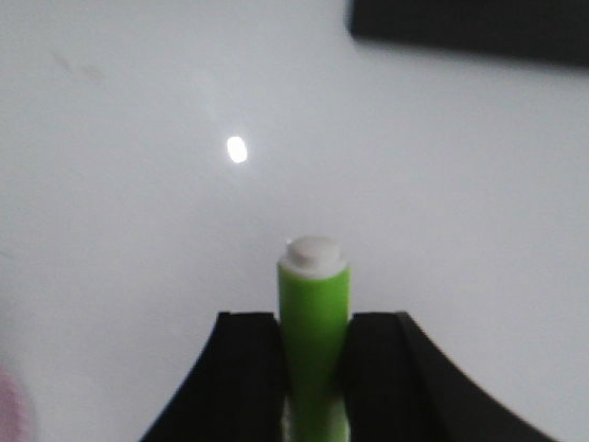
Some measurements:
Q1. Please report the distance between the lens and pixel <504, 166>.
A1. 0.296 m

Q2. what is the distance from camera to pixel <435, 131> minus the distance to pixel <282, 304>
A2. 0.200 m

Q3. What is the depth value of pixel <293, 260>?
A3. 0.101 m

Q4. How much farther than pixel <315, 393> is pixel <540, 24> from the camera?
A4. 0.212 m

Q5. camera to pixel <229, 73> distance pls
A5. 0.325 m

